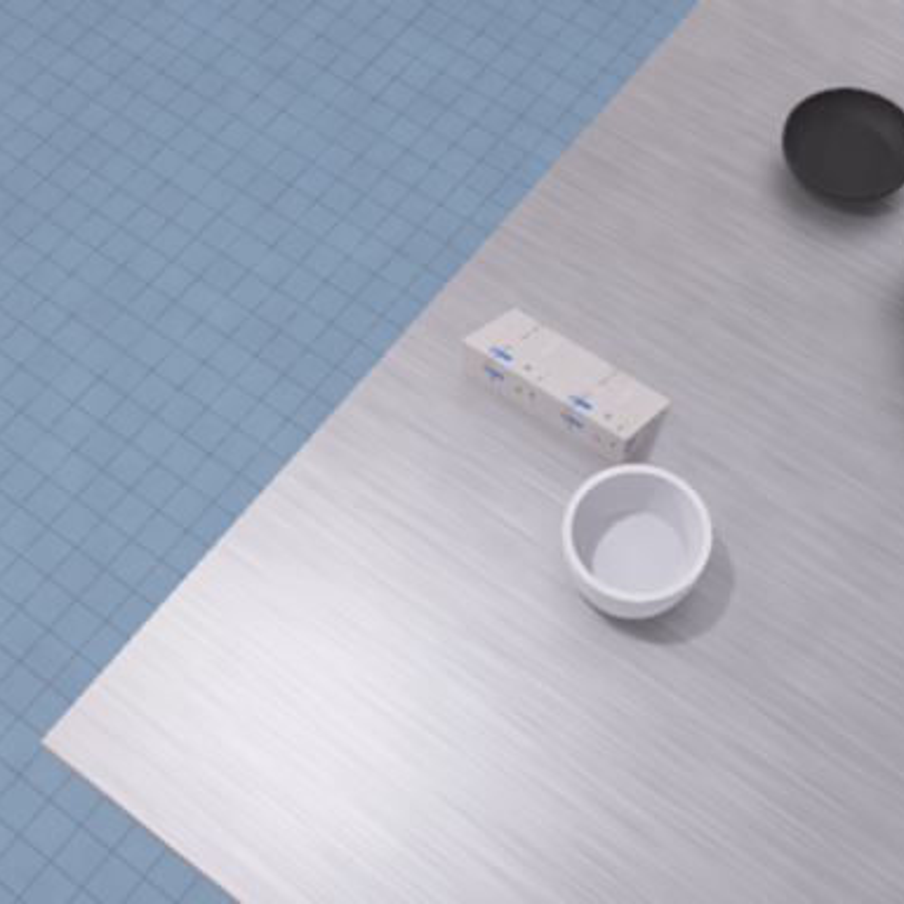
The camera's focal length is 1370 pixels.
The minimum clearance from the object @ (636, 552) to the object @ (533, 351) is 2 centimetres.
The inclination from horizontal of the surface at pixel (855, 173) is 0°.
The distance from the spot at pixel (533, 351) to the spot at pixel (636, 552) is 13 centimetres.
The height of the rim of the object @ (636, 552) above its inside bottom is 4 centimetres.
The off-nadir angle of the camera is 27°.
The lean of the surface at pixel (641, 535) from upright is 90°.
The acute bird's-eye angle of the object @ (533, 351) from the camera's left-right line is 37°.
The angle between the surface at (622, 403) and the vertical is 58°.
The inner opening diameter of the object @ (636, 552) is 7 centimetres.
